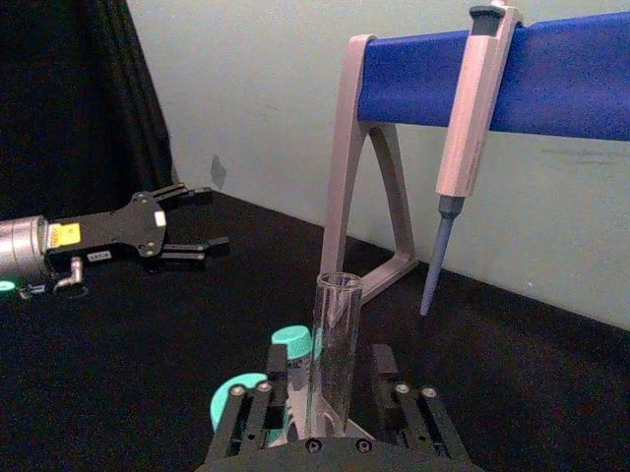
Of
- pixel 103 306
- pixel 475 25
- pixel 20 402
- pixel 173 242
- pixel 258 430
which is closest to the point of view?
pixel 258 430

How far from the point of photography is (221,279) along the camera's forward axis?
0.508 metres

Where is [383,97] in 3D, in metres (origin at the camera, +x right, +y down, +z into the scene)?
(0.060, -0.117, 0.326)

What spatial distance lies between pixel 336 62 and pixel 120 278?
1.348 feet

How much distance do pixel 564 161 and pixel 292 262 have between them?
333 mm

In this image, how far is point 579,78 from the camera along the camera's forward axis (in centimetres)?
22.5

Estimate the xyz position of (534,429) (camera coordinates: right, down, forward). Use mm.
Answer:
(161, 141, 280)

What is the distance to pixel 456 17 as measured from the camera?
37.2cm

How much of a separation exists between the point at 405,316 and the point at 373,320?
0.110 feet

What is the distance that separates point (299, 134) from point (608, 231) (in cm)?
41.3

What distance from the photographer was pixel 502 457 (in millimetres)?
264

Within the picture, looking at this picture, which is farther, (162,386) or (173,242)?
(173,242)

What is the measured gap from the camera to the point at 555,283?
39.7cm

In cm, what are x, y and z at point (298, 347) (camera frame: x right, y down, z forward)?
(-0.7, 5.9, 20.6)

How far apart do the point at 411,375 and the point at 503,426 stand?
0.078 meters

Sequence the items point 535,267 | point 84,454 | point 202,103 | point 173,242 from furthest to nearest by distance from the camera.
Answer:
point 202,103
point 173,242
point 535,267
point 84,454

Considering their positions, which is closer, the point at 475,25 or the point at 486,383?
the point at 475,25

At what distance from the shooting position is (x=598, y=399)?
0.971ft

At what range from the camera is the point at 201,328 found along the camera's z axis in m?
0.419

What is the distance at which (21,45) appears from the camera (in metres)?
0.746

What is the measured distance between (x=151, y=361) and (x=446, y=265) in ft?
1.155

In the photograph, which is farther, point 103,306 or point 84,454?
point 103,306

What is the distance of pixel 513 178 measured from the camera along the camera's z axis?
38.7 centimetres
